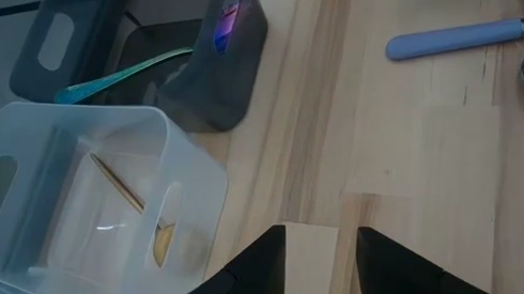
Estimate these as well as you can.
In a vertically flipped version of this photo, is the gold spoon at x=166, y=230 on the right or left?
left
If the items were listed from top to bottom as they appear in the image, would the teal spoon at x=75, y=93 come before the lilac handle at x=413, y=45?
no
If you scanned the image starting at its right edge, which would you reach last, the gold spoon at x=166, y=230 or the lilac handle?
the gold spoon
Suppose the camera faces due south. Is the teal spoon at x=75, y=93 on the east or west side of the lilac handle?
east
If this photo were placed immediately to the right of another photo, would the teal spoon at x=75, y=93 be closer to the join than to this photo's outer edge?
yes
